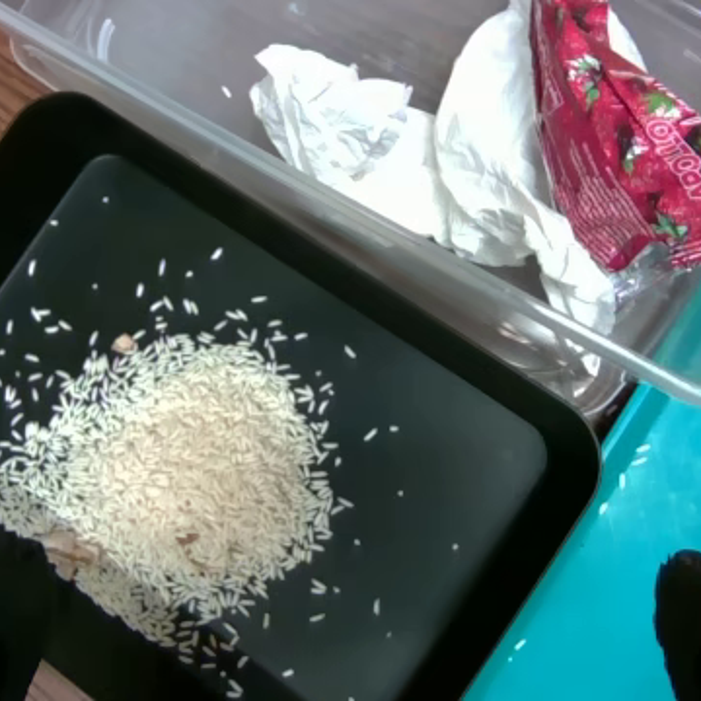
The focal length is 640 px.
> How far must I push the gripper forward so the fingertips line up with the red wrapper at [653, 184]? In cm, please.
It's 14.2 centimeters.
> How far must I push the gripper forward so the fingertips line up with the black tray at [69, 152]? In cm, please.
It's 22.1 centimeters.
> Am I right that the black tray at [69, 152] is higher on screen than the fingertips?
Yes.
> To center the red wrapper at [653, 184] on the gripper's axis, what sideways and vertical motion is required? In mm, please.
Move the gripper 98 millimeters to the right and 30 millimeters up.
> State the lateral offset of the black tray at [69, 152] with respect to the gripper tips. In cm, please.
Best guess: 13.0 centimeters to the left.
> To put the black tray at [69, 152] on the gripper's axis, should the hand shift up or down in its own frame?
To aim directly at the black tray at [69, 152], the end effector must shift, in its own frame, up.
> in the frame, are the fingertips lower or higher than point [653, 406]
In the frame, the fingertips appear lower than point [653, 406].
